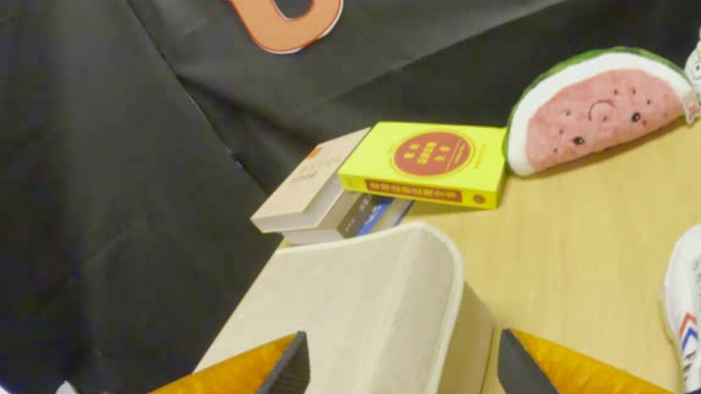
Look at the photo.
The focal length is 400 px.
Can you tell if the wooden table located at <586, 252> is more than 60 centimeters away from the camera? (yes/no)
No.
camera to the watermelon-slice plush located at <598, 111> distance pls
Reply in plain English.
Close to 44.9 centimeters.
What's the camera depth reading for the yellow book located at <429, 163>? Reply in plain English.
Maybe 62.1 centimeters.
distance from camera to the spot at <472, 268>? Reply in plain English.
It's 48.4 centimeters away.
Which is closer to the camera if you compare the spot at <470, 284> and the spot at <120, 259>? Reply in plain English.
Pretty sure it's the spot at <470, 284>.
